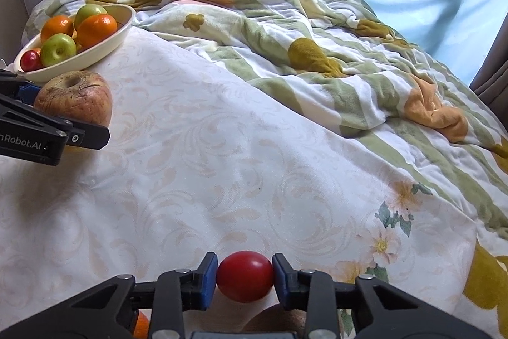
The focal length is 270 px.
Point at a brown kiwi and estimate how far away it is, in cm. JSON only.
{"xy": [275, 320], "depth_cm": 11.9}
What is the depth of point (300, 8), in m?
0.670
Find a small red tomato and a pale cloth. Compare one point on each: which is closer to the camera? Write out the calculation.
Small red tomato: pixel (245, 276), depth ~ 12.4 cm
Pale cloth: pixel (204, 162), depth ~ 20.5 cm
Depths: 12.4 < 20.5
Answer: small red tomato
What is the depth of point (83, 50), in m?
0.263
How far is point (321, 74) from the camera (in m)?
0.496
